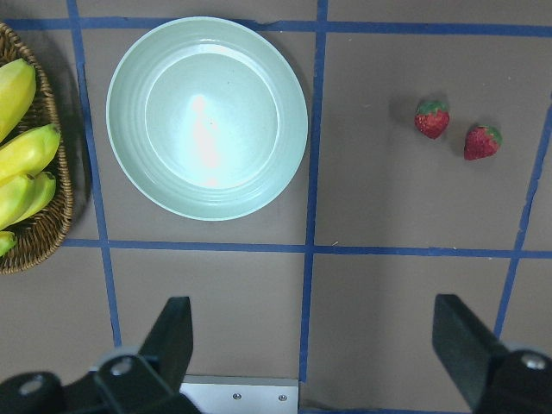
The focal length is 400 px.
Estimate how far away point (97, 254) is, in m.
0.476
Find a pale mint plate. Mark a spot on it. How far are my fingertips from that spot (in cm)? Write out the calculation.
Where the fingertips would meet: pixel (311, 303), depth: about 15.9 cm
Pale mint plate: pixel (208, 124), depth: about 41.4 cm
Forward = object depth - fingertip depth = 41.4 - 15.9 = 25.5 cm
Right of the fingertips: about -8.8 cm
Down from the fingertips: about -12.2 cm
Straight-line distance = sqrt(forward^2 + right^2 + down^2) = sqrt(25.5^2 + (-8.8)^2 + (-12.2)^2) = 29.6 cm
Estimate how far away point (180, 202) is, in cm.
43.1
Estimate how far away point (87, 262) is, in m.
0.481
